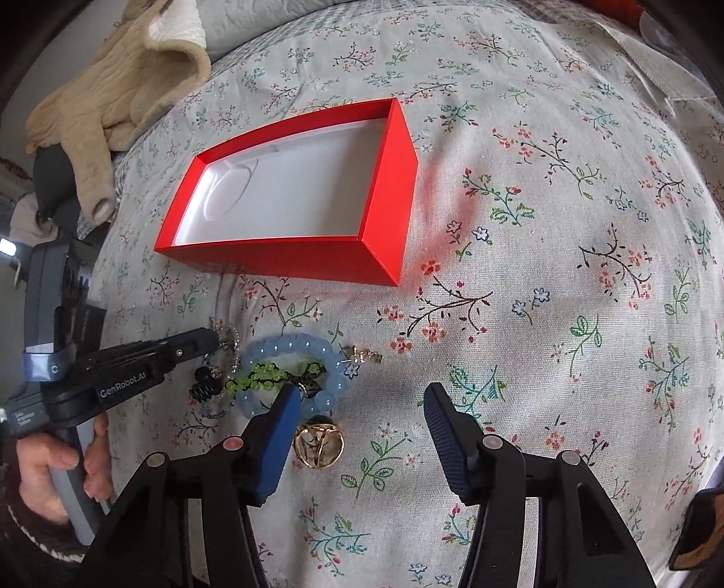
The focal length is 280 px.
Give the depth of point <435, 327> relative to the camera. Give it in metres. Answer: 0.141 m.
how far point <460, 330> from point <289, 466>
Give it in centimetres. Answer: 12.5 cm.
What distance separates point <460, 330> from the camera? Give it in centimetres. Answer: 13.5 cm.
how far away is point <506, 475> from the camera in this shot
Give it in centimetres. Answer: 6.0 cm.
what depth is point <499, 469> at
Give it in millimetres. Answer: 63 mm.
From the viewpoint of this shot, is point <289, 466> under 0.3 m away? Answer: Yes.
